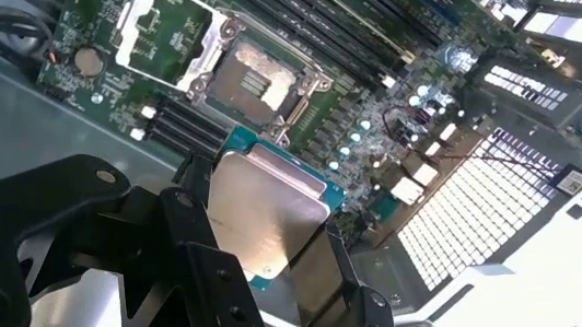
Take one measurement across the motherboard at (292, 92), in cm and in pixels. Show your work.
Real size ≈ 32.6 cm
Edges: (47, 92), (462, 92)
Size in pixels = 462 - 47 = 415 px
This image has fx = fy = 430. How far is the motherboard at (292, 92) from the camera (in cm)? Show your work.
Distance from the camera = focal length * real size / size in pixels = 430 * 32.6 / 415 = 33.8 cm
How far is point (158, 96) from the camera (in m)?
0.338
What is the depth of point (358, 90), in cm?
33.8
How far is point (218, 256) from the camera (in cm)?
9.2
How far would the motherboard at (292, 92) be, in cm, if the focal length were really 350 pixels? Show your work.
Distance from the camera = focal length * real size / size in pixels = 350 * 32.6 / 415 = 27.5 cm
